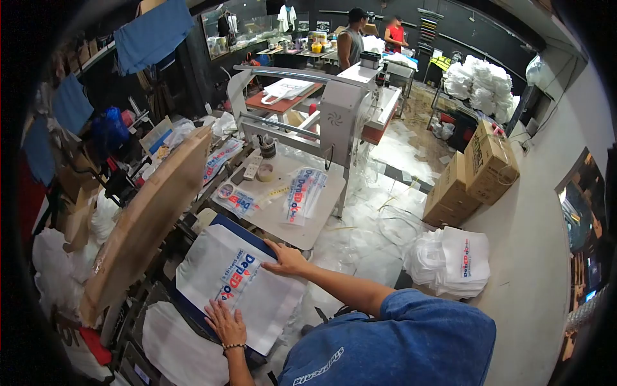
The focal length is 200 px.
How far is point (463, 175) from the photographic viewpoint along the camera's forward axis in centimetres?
114.9

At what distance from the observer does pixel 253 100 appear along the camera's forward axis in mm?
1253

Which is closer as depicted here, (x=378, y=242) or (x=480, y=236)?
(x=480, y=236)

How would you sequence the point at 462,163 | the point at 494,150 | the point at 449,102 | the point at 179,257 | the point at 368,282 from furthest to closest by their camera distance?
the point at 449,102, the point at 462,163, the point at 494,150, the point at 179,257, the point at 368,282

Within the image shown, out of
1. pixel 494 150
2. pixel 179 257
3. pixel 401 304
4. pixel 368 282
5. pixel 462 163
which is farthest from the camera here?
pixel 462 163

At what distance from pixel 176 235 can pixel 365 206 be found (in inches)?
55.61

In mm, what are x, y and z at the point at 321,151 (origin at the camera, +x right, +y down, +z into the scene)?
(9, -228, 1063)

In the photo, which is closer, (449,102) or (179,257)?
(179,257)

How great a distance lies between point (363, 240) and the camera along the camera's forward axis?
1.472 meters

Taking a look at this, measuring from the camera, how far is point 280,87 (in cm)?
136.2

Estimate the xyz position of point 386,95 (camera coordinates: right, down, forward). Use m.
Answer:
(0.436, -0.633, 1.118)

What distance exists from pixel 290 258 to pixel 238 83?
1108mm

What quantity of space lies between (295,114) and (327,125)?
99.3 centimetres

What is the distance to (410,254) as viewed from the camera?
0.987 meters

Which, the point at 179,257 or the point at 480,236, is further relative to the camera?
the point at 480,236

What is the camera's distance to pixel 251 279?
539 mm

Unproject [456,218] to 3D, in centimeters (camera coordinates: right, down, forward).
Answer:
(110.4, 19.7, 130.7)

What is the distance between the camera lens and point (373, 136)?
3.324 ft

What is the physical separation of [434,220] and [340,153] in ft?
3.604

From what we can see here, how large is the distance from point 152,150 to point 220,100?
1.374 meters

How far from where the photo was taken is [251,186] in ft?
2.882

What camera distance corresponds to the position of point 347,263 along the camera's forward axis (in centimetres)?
139.8

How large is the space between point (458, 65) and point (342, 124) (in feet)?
7.318
